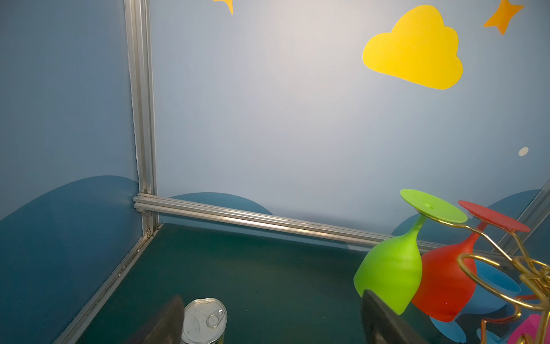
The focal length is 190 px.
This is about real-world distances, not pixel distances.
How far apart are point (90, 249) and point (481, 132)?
3.157 feet

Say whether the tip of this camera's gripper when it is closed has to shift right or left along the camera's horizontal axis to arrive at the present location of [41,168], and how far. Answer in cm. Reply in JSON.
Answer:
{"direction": "left", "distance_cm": 33.3}

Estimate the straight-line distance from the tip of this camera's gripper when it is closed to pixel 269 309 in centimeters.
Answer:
36.6

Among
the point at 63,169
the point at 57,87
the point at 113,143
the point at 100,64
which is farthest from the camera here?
the point at 113,143

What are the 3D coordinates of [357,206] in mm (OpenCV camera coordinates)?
(270, 44, 598)

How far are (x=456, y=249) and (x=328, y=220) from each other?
335mm

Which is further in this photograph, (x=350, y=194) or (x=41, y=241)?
(x=350, y=194)

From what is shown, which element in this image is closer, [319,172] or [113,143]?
[113,143]

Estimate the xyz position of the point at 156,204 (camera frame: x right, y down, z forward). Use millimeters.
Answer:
(-300, 33, 506)

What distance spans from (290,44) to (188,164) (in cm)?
36.6

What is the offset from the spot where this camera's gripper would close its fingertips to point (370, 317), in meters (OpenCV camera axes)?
(0.043, -0.002, -0.013)

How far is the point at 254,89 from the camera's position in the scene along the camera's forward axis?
452 mm

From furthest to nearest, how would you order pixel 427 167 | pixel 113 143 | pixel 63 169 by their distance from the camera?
pixel 427 167
pixel 113 143
pixel 63 169

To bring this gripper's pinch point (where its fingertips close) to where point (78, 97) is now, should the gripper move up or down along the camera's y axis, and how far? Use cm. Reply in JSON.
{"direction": "up", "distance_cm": 19.6}

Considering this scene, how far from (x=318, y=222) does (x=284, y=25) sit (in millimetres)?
484

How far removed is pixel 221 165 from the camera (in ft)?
1.719

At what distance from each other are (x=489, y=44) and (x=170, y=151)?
2.563ft

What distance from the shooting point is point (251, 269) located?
484 mm

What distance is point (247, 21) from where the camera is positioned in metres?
0.400

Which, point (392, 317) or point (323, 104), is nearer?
point (392, 317)

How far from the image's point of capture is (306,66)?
437 mm

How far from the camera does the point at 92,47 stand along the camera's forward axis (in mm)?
329

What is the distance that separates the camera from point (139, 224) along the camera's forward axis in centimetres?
52.5

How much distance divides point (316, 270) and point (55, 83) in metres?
0.615

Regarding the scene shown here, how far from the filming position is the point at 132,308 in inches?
14.13

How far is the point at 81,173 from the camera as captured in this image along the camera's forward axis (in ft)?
1.136

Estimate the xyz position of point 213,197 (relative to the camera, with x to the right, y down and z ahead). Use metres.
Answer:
(-0.167, 0.017, 0.563)
